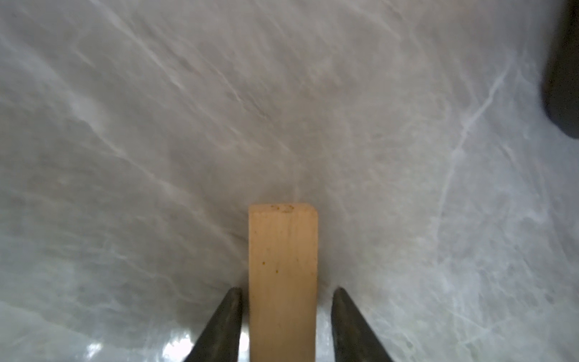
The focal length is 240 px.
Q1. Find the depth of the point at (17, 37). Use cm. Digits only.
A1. 7.7

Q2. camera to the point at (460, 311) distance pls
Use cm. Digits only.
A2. 12.3

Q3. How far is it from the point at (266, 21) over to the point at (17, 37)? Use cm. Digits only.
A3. 8.4

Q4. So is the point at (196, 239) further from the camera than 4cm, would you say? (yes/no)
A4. yes

